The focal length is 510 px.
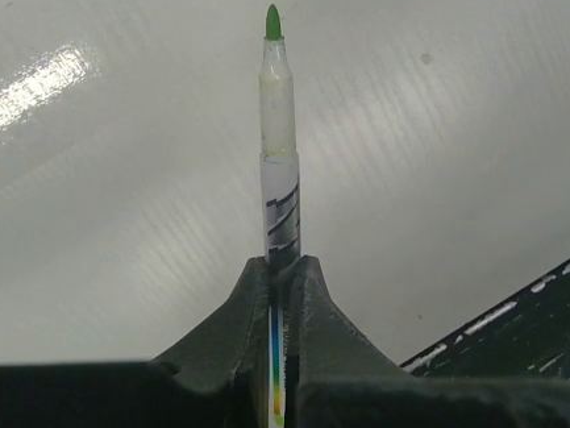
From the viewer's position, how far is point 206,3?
172 millimetres

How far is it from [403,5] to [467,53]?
0.110ft

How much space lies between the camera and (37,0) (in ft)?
0.539

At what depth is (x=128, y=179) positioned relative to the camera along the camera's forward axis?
19.2cm

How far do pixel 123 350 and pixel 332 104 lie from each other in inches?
5.22

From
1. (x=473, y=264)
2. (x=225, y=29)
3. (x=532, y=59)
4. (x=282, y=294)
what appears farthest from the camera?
(x=473, y=264)

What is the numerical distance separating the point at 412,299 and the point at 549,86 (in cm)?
11.1

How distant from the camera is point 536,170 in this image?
221mm

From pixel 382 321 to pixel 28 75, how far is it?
174 mm

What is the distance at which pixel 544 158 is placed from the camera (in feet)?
0.718

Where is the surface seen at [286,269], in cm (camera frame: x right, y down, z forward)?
(0.0, 1.4, 13.1)

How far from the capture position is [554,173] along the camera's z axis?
0.223m

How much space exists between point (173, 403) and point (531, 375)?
0.091 feet

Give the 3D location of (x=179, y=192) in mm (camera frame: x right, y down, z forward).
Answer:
(-40, -8, 197)

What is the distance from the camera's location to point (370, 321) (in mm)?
236

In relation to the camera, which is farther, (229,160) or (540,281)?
(540,281)

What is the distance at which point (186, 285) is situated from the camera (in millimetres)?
212

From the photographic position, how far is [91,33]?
171 mm

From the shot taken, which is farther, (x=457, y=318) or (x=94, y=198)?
(x=457, y=318)

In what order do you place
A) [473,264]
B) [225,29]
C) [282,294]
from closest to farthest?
[282,294] → [225,29] → [473,264]

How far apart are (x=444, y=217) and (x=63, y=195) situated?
154 millimetres

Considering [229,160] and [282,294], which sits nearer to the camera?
[282,294]

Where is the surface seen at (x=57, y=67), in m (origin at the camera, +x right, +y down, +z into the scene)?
(-0.076, -0.049, 0.173)
